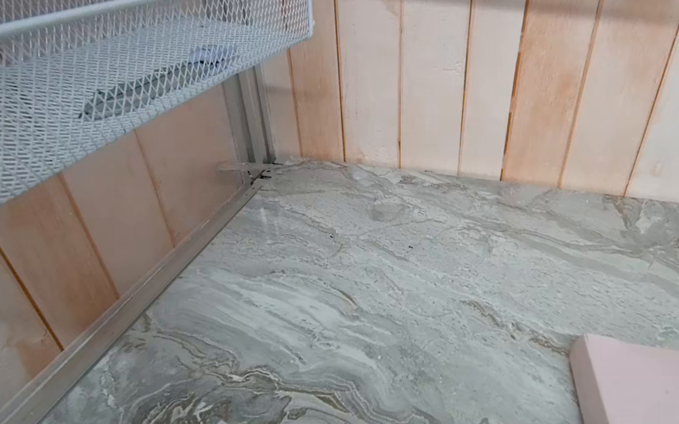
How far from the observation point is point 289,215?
0.402 meters

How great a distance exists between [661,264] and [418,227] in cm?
20.5

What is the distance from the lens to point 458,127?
0.458 meters

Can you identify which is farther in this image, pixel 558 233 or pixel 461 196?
pixel 461 196

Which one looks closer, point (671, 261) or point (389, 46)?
point (671, 261)

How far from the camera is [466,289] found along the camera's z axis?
0.302 m

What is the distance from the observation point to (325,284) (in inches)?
12.70

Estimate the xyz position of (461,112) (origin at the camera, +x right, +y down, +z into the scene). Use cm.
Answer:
(13.4, -10.0, 45.0)

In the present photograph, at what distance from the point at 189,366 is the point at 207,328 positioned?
0.095ft

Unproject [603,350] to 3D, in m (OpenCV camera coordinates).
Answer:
(0.153, 0.075, 0.218)

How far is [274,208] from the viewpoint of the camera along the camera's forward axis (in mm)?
412

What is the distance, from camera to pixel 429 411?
226 millimetres

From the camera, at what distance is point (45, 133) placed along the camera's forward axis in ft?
0.703

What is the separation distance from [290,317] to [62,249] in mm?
175

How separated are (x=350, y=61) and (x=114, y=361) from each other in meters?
0.333

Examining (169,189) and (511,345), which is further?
(169,189)

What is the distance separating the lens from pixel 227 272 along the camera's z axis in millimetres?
345

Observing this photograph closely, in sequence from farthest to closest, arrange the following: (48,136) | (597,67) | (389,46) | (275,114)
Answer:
(275,114) → (389,46) → (597,67) → (48,136)

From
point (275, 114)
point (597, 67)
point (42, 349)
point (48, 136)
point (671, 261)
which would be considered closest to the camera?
point (48, 136)

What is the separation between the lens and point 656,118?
1.247ft

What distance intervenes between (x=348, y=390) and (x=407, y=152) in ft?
1.000

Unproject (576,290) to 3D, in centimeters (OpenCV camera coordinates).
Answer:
(17.8, 5.5, 28.8)

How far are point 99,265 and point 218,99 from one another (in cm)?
19.6
